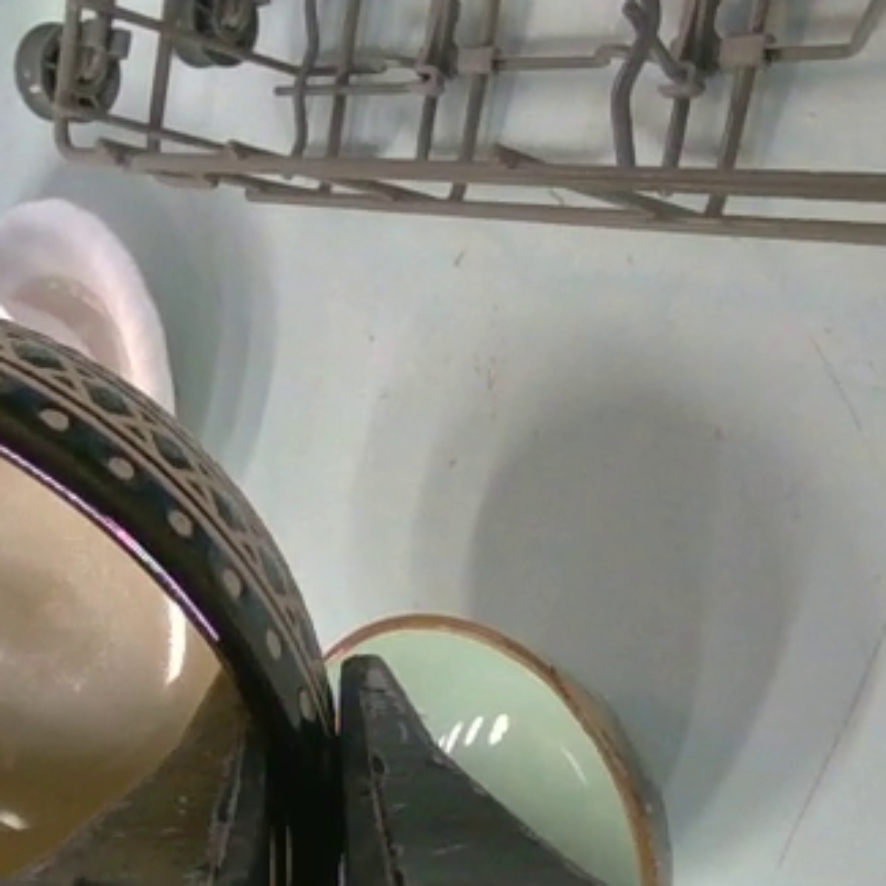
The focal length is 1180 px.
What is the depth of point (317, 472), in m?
0.409
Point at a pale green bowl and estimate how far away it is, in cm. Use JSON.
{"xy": [522, 729], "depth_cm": 31.9}
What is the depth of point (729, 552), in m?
0.304
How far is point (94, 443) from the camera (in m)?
0.110
